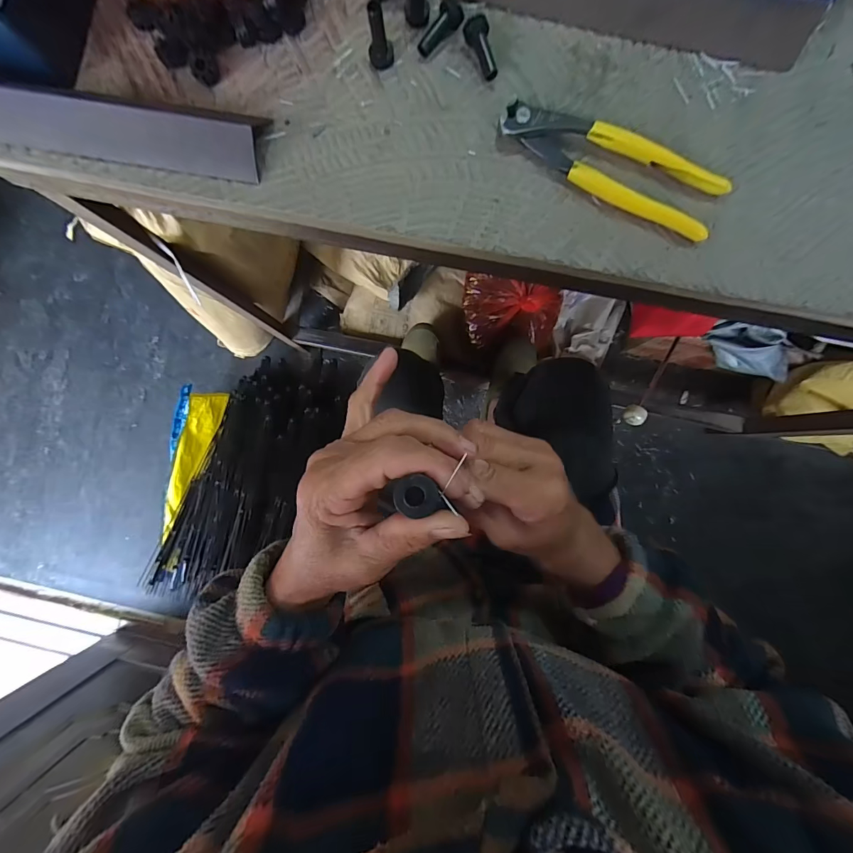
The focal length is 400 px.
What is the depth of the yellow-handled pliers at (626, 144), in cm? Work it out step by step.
Opposite edges: (498, 124), (707, 230)
Actual size across the view ≈ 16.8 cm
Apparent size = √((707 - 498)² + (230 - 124)²) = 234 px
Distance from the camera = focal length × actual size / apparent size = 400 × 16.8 / 234 = 28.7 cm
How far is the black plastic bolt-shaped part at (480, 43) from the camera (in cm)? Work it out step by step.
Opposite edges: (474, 14), (487, 82)
Actual size across the view ≈ 4.9 cm
Apparent size = √((487 - 474)² + (82 - 14)²) = 69 px
Distance from the camera = focal length × actual size / apparent size = 400 × 4.9 / 69 = 28.4 cm
